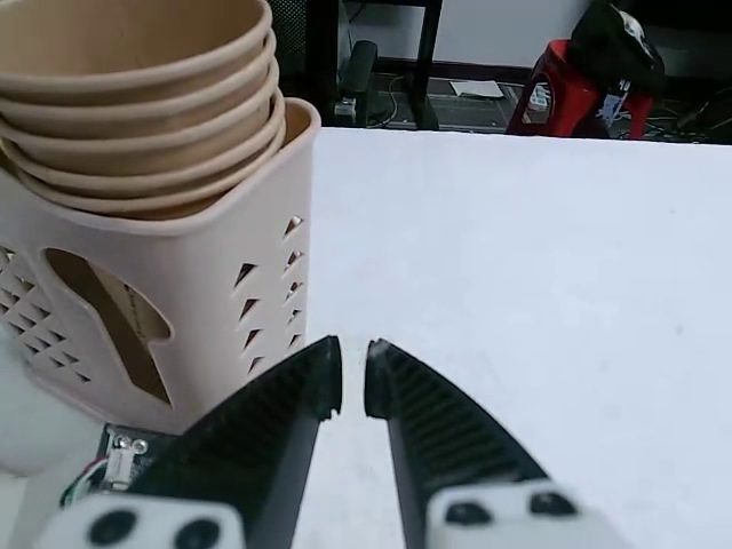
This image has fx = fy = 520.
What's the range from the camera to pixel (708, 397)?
About 28.5 centimeters

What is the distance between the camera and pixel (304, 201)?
About 17.7 centimeters

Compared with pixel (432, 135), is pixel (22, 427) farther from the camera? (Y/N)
N

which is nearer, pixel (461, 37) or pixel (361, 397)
Pixel (361, 397)

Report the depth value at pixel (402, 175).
About 40.5 centimeters

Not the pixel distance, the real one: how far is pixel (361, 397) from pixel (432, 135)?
About 25.6 centimeters

